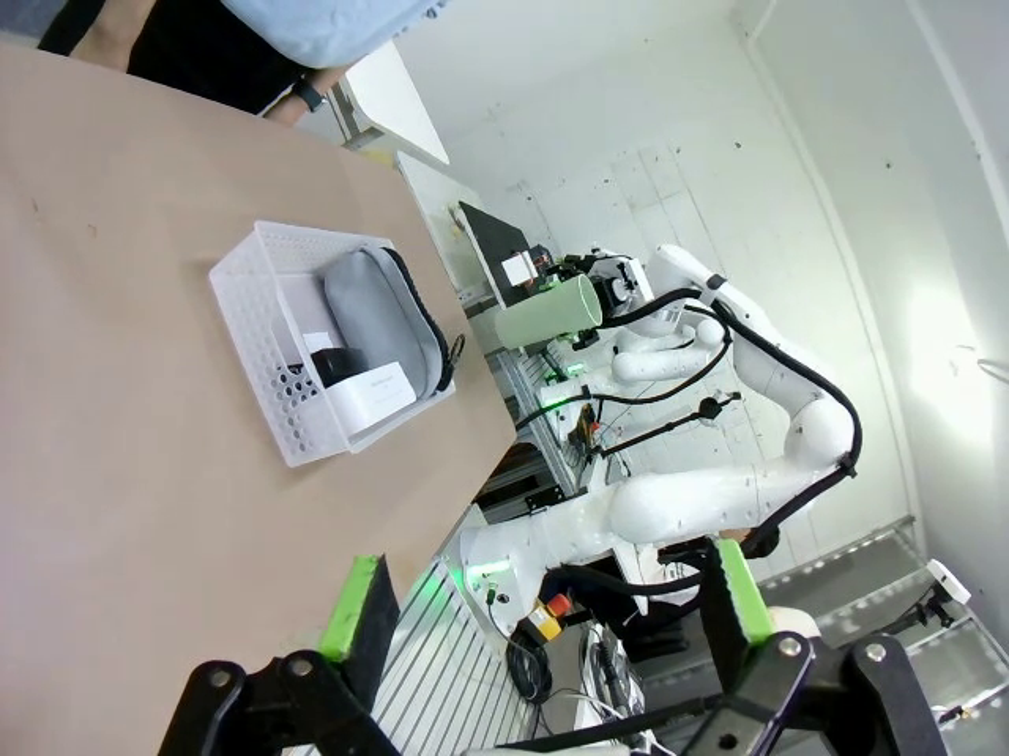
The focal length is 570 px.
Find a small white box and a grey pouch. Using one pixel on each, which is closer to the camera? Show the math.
Small white box: pixel (366, 397), depth ≈ 51.0 cm
Grey pouch: pixel (383, 322), depth ≈ 64.1 cm
Compare the depths: 51.0 < 64.1
Closer: small white box
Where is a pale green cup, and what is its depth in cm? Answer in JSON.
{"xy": [569, 307], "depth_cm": 88.6}
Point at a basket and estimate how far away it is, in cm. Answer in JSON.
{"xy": [268, 287], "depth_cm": 44.1}
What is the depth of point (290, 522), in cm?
45.4
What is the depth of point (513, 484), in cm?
234.2
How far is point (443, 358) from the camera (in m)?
0.653
